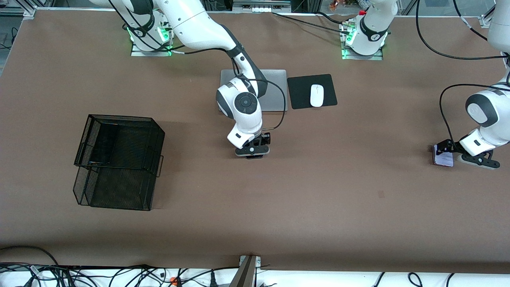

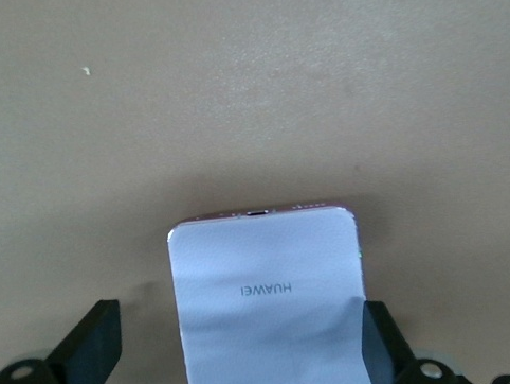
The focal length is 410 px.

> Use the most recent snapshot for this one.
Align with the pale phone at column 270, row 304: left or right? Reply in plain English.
Right, no doubt.
